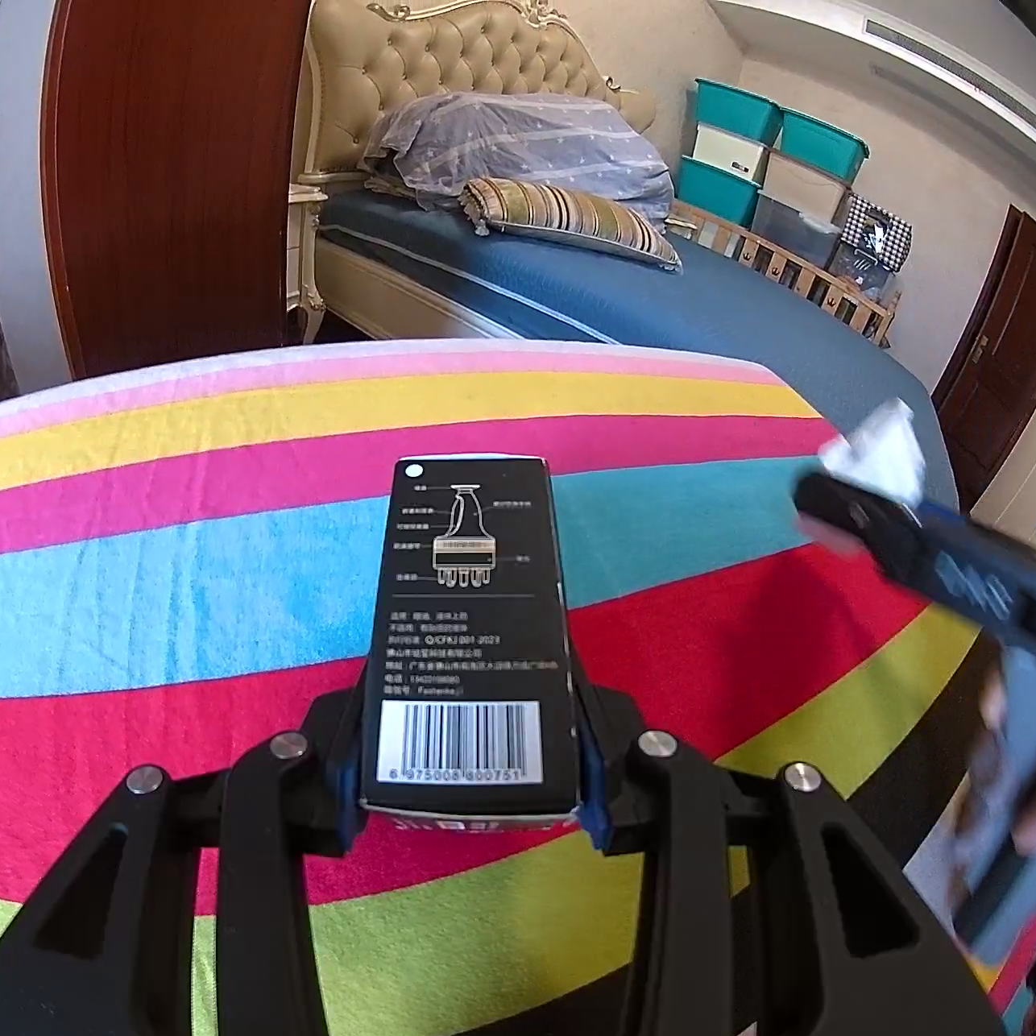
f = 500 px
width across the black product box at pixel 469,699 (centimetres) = 4
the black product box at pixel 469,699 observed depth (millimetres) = 84
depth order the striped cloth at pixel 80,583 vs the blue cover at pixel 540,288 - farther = blue cover
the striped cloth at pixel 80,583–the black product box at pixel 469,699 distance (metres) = 0.15
